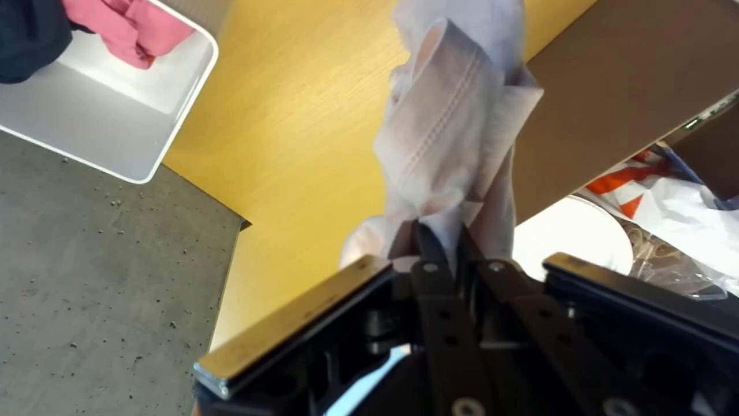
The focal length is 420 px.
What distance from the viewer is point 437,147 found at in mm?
155

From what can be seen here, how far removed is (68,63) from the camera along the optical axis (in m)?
0.667

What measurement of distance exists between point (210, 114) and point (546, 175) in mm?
554

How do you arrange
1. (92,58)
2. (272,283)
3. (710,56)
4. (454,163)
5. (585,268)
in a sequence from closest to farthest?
(585,268), (454,163), (710,56), (92,58), (272,283)

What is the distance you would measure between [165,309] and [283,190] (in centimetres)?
31.1

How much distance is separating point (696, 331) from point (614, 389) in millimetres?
39

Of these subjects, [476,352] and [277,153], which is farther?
[277,153]

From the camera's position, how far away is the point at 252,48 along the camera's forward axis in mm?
644

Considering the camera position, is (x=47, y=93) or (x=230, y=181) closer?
(x=47, y=93)

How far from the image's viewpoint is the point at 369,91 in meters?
0.693

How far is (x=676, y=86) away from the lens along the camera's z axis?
0.463 m

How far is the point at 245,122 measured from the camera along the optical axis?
748mm

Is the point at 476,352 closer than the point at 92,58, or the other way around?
the point at 476,352

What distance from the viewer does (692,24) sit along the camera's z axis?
46.6cm

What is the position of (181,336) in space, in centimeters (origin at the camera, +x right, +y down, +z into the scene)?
(-31.1, 21.2, 70.4)

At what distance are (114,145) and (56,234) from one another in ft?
0.499

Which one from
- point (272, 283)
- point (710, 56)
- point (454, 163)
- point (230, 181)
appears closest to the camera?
point (454, 163)

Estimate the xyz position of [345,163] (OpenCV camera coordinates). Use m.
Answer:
(-0.045, -0.088, 0.811)

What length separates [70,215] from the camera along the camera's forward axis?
2.114ft

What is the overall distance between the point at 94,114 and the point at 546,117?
26.51 inches

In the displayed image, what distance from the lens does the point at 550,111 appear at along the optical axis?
586 mm

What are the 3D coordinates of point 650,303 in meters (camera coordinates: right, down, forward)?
(0.069, 0.023, 0.103)

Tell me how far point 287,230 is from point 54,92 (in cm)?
49.2
